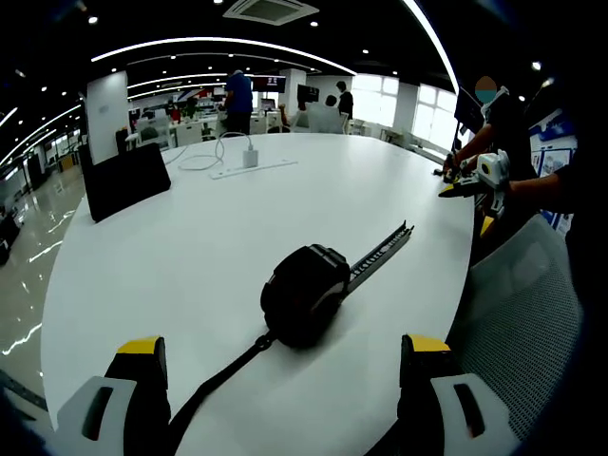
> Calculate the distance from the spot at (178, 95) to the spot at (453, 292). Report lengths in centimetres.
~721.9 centimetres
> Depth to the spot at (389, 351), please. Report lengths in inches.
~6.9 inches
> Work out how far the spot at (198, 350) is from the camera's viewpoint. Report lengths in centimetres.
~16.4 centimetres
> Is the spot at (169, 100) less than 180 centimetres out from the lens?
nope
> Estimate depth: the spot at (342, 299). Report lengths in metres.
~0.220 metres
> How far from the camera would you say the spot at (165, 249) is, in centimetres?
~27.0 centimetres
